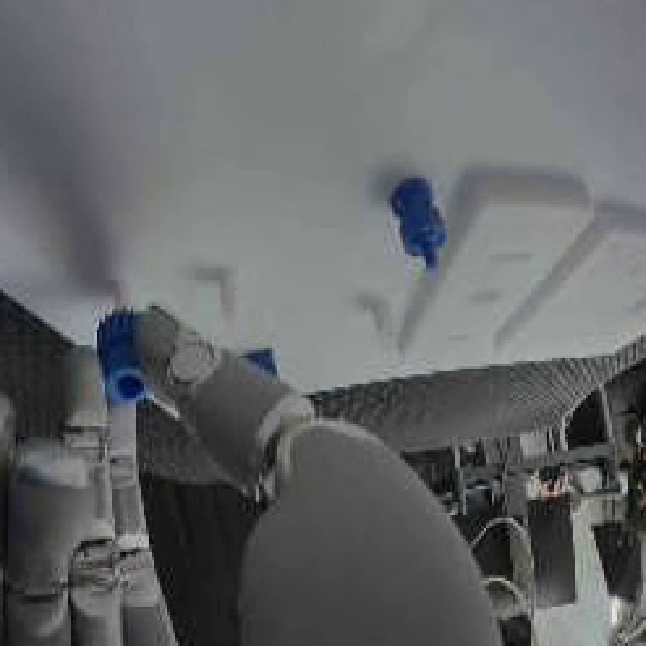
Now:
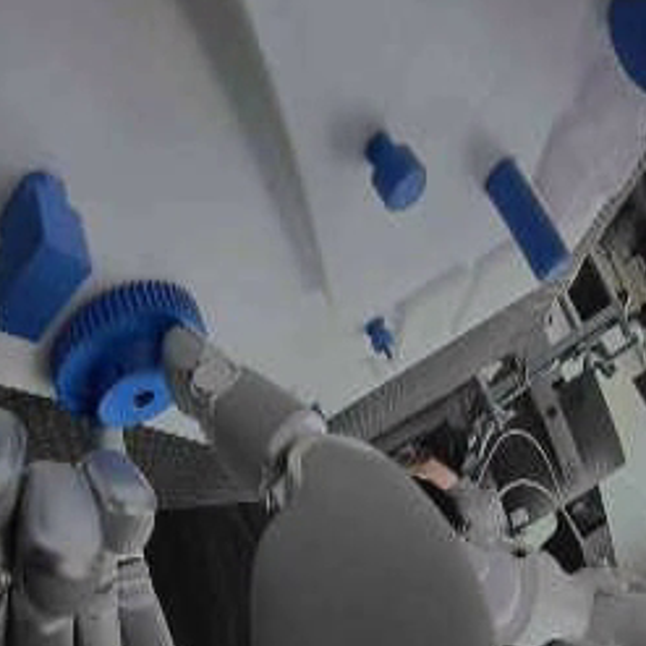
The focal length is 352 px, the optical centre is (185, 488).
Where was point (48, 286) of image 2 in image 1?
moved
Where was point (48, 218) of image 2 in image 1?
moved
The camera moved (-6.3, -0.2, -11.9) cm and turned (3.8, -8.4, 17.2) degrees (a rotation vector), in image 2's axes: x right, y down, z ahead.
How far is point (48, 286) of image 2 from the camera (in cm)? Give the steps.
In image 1: it moved, so can't triangulate
Depth by eye ~ 6.1 cm
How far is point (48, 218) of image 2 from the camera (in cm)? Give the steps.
In image 1: it moved, so can't triangulate
Depth by eye ~ 5.6 cm
